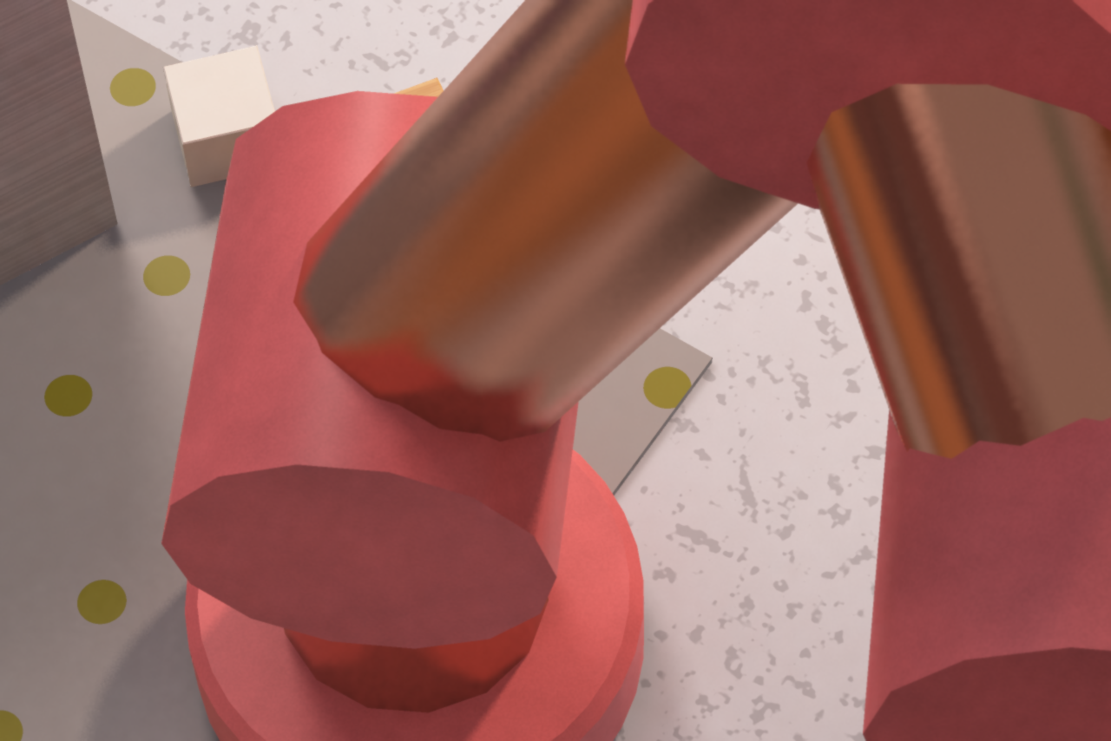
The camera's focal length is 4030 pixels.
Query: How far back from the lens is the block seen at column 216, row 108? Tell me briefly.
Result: Estimated at 123.9 cm.
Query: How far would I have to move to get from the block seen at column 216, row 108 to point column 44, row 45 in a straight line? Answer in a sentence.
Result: I get 9.5 cm.
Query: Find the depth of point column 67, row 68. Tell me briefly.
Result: Close to 117.0 cm.
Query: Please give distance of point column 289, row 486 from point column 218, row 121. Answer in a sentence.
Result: I get 28.1 cm.
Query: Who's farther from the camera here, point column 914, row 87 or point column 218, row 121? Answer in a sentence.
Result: Point column 218, row 121, it's more distant.
